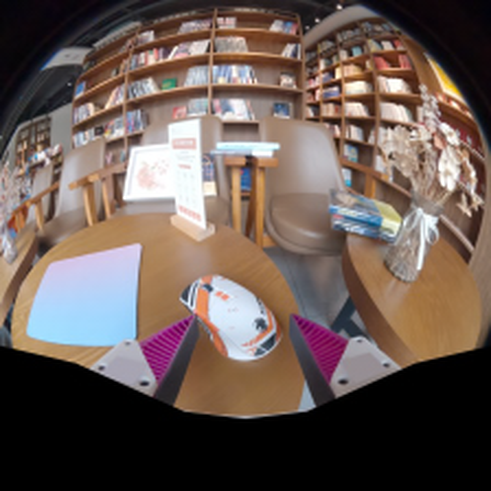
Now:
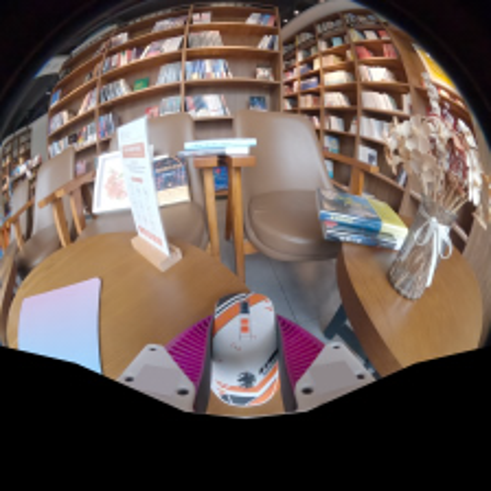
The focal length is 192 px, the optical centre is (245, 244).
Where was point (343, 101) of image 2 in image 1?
[362, 112]
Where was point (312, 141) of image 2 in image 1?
[330, 149]
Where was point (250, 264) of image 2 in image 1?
hidden
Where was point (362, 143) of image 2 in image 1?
[380, 153]
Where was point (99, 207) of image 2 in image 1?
[130, 194]
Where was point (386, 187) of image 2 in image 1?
[401, 197]
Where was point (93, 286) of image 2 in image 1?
[134, 250]
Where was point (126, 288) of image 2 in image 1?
[165, 251]
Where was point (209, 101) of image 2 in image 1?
[235, 106]
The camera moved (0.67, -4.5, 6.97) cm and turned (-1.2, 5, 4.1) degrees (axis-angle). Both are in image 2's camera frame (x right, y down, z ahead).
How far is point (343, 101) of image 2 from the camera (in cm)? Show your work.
In image 1: (362, 112)
Lens distortion: too large to triangulate
Depth ≈ 157.8 cm
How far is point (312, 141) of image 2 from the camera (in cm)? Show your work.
In image 1: (330, 149)
Lens distortion: too large to triangulate
Depth ≈ 83.0 cm
